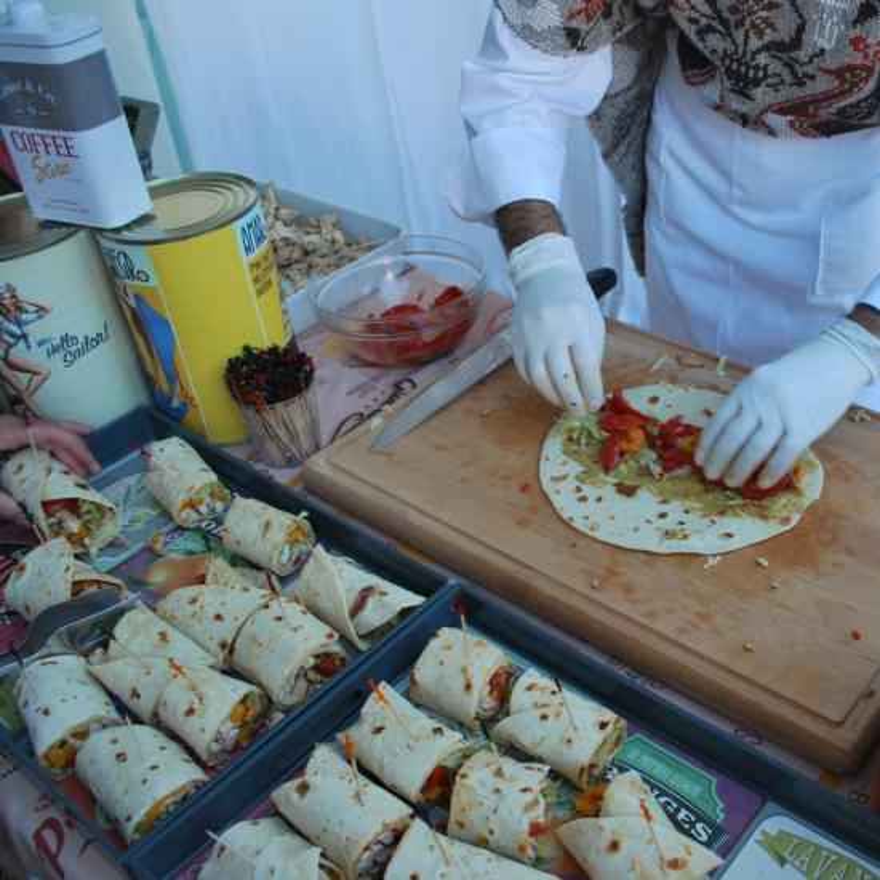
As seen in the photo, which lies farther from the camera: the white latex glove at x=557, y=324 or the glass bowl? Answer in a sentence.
The farther one is the glass bowl.
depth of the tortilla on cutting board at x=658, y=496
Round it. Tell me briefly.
Looks like 1.3m.
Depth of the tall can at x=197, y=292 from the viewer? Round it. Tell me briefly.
1.3m from the camera.
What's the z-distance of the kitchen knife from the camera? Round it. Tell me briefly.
Looks like 1.4m.
